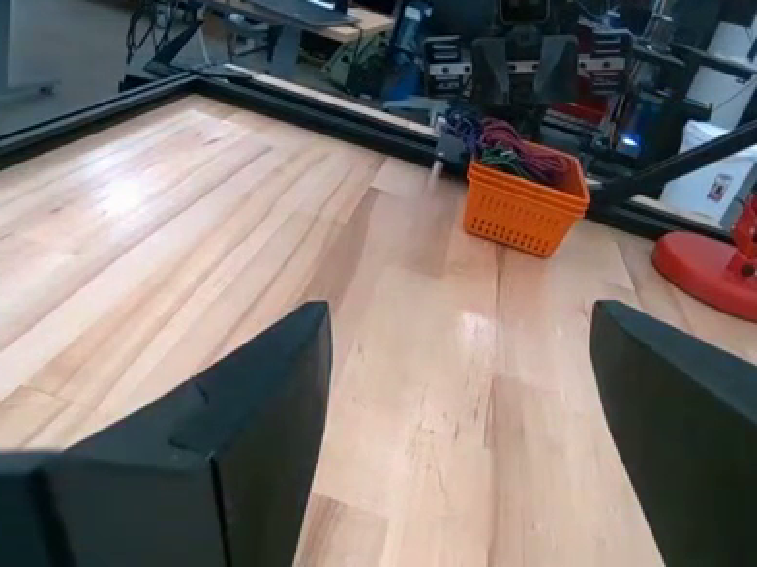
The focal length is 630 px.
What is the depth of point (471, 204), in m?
0.589
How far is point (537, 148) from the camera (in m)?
0.659
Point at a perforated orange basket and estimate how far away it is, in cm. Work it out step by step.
Position in the image: (523, 211)
Edge pixels: (464, 211), (588, 204)
Size in the image = √((588 - 464)² + (211 - 204)²) = 124 px
Actual size ≈ 11.3 cm
Distance = focal length × actual size / size in the image = 630 × 11.3 / 124 = 57.4 cm
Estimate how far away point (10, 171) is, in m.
0.466
